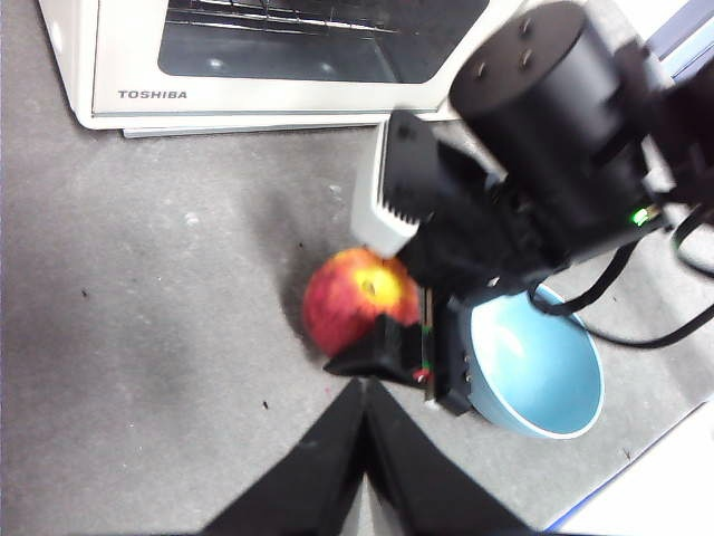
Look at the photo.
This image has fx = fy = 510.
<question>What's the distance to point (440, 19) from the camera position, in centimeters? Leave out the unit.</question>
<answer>36.5</answer>
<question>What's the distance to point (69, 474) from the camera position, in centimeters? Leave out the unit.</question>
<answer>25.8</answer>
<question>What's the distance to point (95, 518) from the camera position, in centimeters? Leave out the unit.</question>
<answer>25.5</answer>
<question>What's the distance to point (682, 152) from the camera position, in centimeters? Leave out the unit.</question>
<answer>20.3</answer>
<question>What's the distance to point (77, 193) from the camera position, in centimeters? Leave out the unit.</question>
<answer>32.6</answer>
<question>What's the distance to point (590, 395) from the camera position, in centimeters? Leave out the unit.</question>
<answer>37.4</answer>
